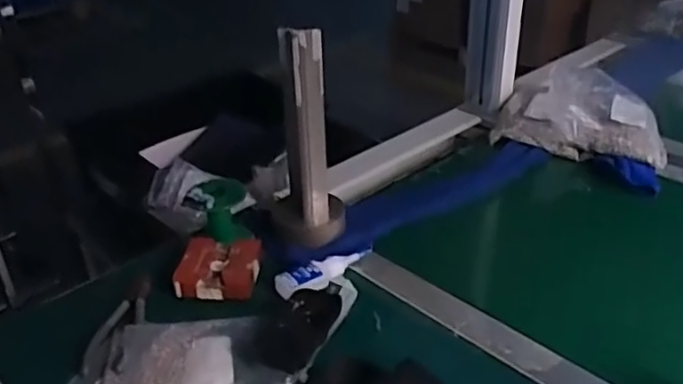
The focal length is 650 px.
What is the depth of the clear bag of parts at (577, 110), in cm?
101.1
